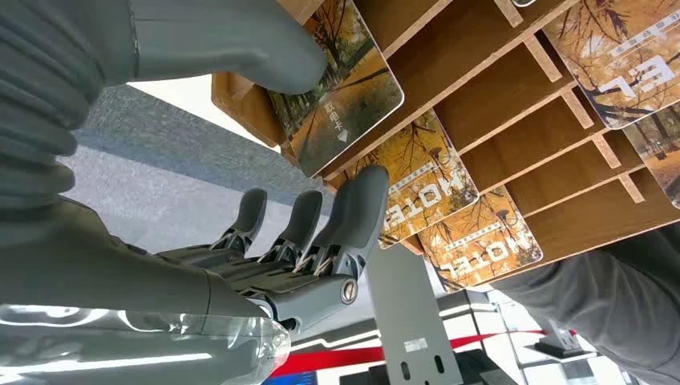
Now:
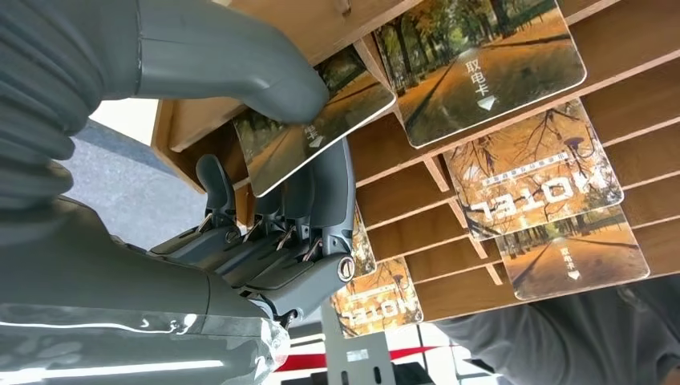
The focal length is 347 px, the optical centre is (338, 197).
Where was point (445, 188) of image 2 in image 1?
[556, 77]
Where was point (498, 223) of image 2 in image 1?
[646, 98]
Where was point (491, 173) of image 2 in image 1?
[623, 37]
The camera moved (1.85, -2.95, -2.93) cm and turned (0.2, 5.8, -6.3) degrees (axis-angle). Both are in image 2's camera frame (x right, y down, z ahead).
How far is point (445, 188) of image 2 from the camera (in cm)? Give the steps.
Match in image 1: (556, 77)
Lens distortion: small
Corrected for the turn = (556, 77) rotated by (-0.2, -5.8, 6.3) degrees = (520, 106)
Shift in y = 106 - 188 = -82 px
Pixels from centre = 106 - 197 = -91 px
Depth = (focal length · move down - pixels from centre · move ahead) / shift = (347 · (-2.95) - (-91) · (-2.93)) / (-82) = (-1023.65 - 266.63) / (-82) = -1290.28 / (-82) = 15.7 cm
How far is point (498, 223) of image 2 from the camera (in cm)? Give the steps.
Match in image 1: (646, 98)
Lens distortion: small
Corrected for the turn = (646, 98) rotated by (-0.2, -5.8, 6.3) degrees = (596, 137)
Shift in x = 596 - 498 = 98 px
Pixels from centre = 596 - 338 = 258 px
Depth = (focal length · move right - pixels from centre · move ahead) / shift = (347 · 1.85 - 258 · (-2.93)) / 98 = (641.95 - (-755.94)) / 98 = 1397.89 / 98 = 14.3 cm
